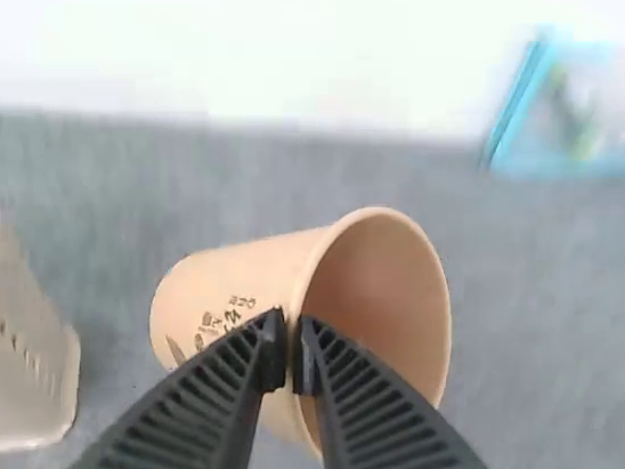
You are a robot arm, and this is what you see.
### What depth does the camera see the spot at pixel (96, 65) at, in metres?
0.392m

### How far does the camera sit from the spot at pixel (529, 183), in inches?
18.7in

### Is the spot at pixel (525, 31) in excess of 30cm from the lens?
yes

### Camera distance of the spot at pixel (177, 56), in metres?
0.390m

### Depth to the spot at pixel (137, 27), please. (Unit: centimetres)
37.0cm

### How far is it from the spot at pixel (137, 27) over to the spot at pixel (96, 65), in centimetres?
4.8cm

